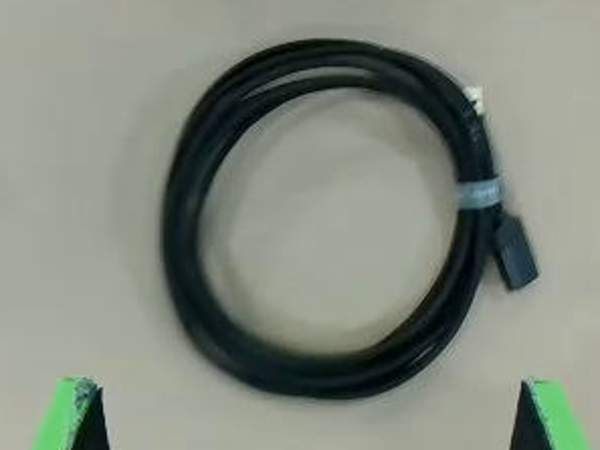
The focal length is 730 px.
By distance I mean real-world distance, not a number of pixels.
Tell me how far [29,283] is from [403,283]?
0.168 metres

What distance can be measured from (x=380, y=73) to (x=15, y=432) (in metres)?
0.234

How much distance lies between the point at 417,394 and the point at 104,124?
186 mm

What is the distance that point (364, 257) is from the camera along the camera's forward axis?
321 mm

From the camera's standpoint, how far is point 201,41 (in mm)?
315

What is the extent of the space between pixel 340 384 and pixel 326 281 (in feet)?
0.150

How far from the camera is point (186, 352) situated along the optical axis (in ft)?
1.045

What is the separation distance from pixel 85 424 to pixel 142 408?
20.4 cm

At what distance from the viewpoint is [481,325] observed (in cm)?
32.5

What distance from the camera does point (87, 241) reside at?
1.033 feet

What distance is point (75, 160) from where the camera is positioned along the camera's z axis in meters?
0.314

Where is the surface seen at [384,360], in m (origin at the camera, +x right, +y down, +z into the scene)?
(0.037, 0.058, 0.310)

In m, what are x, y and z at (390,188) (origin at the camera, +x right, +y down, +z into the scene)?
(0.040, -0.016, 0.321)

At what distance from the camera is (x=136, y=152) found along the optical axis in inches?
12.40

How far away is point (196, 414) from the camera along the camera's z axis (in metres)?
0.320

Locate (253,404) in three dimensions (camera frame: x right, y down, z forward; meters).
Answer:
(-0.021, 0.081, 0.321)

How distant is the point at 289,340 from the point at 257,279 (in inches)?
1.20

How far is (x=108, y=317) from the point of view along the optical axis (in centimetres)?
31.6
